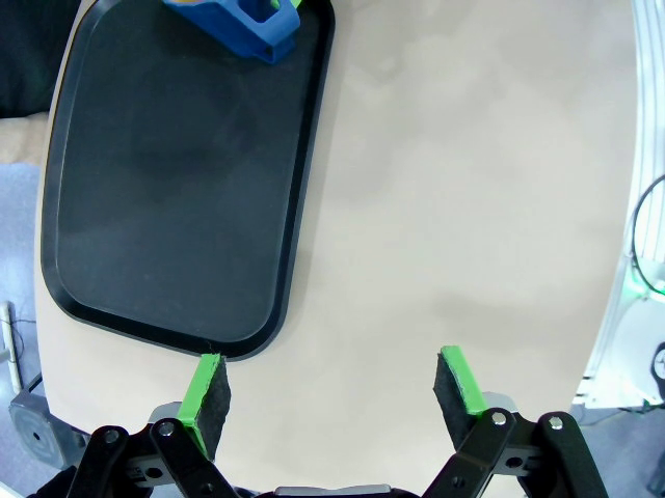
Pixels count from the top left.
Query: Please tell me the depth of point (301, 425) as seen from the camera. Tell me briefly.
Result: Looks like 334 mm.
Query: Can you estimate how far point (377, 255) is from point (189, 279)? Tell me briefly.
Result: Approximately 163 mm.
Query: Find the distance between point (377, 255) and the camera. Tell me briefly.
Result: Around 306 mm.
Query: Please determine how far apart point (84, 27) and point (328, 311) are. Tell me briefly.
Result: About 378 mm apart.
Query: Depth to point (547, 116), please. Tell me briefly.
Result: Depth: 279 mm.
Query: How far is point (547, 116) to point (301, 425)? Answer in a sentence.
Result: That's roughly 364 mm.
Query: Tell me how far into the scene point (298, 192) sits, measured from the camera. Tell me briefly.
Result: About 293 mm from the camera.
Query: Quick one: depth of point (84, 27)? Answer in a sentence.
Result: It's roughly 273 mm from the lens.
